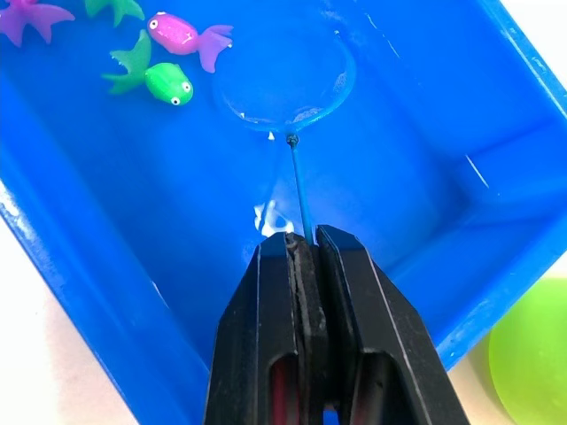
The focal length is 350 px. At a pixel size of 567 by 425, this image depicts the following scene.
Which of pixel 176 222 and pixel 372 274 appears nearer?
pixel 372 274

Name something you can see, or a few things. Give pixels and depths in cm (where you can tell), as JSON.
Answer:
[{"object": "pink fish", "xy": [182, 36], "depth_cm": 16.3}, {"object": "net", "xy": [285, 74]}, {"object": "green fish", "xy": [155, 79], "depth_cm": 15.4}]

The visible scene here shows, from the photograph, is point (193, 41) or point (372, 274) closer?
point (372, 274)

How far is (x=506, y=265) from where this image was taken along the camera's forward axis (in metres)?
0.125

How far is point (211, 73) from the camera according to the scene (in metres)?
0.170

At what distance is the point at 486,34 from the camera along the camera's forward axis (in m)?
0.142

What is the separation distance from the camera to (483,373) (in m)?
0.177

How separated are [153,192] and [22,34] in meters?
0.091

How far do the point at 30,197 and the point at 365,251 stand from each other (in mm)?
92

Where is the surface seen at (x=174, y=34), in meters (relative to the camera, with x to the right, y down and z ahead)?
(-0.051, -0.082, 0.162)

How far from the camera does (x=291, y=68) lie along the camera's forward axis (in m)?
0.177

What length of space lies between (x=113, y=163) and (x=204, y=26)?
0.081 m

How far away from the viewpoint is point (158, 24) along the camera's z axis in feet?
0.528

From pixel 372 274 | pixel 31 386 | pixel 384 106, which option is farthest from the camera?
pixel 384 106

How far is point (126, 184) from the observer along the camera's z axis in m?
0.155

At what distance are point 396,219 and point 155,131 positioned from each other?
0.127m

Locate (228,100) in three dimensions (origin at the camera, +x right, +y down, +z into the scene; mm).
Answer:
(-27, -53, 170)

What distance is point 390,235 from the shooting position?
0.580ft
